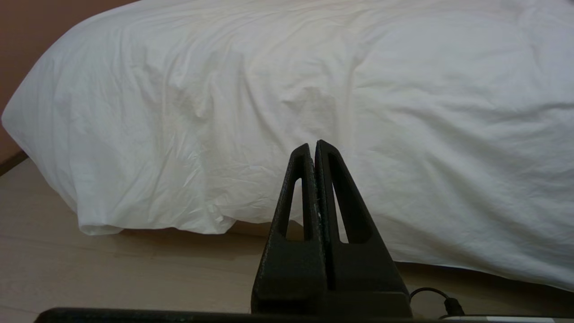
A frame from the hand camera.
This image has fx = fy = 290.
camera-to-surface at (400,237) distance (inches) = 21.3
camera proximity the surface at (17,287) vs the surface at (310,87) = surface at (310,87)
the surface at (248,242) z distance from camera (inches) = 35.3
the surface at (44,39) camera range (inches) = 54.1
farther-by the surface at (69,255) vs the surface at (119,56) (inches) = 12.1
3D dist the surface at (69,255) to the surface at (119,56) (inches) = 26.7
